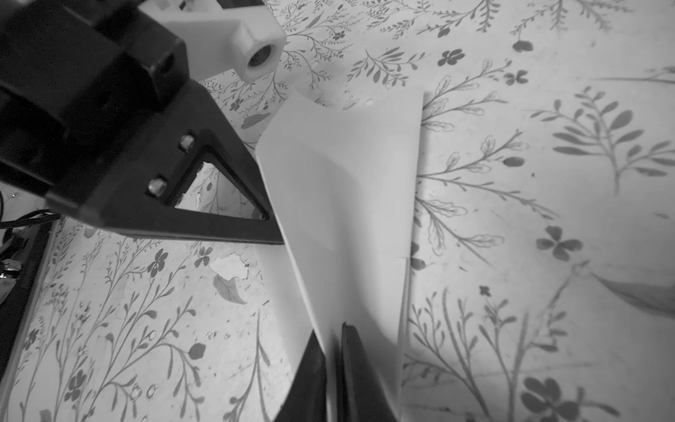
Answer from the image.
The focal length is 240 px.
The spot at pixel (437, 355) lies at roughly 8.6 cm from the camera.
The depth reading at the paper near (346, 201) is 13.1 cm.
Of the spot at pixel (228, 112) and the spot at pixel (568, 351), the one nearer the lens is the spot at pixel (568, 351).
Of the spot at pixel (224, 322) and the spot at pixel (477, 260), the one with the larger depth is the spot at pixel (224, 322).
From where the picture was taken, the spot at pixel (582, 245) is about 8.6 cm away.
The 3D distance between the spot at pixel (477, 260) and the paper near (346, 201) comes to 6.7 cm.
